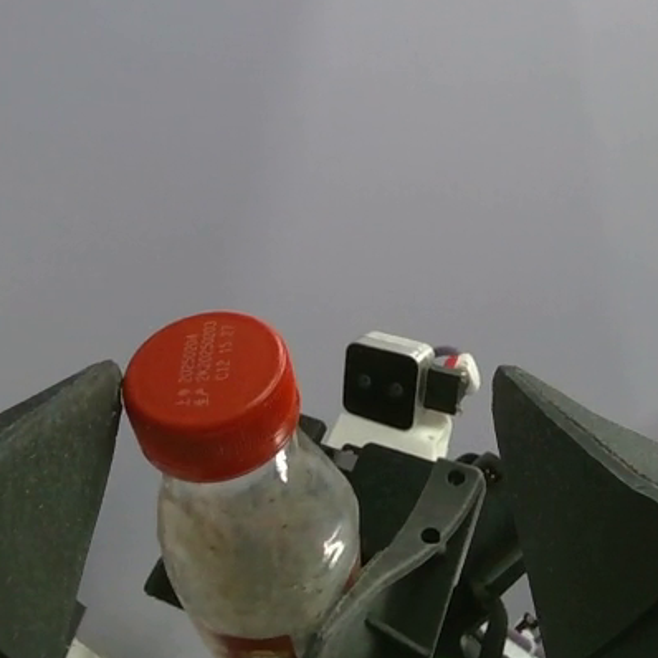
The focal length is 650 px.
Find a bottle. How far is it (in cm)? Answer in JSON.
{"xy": [257, 511], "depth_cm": 16.6}
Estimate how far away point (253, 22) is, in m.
0.660
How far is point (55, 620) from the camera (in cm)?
11.2
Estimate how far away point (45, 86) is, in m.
0.650
